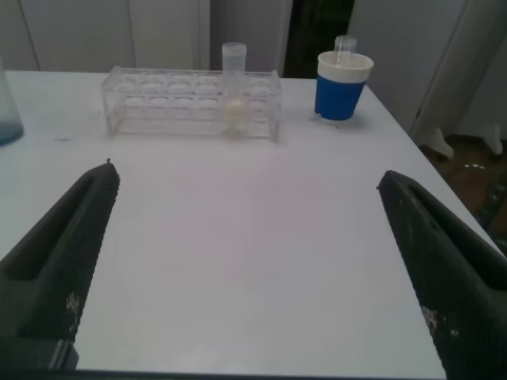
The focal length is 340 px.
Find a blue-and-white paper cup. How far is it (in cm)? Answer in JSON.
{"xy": [341, 79], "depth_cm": 47.7}
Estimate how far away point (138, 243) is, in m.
0.33
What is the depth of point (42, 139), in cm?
47.5
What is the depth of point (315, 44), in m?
2.63
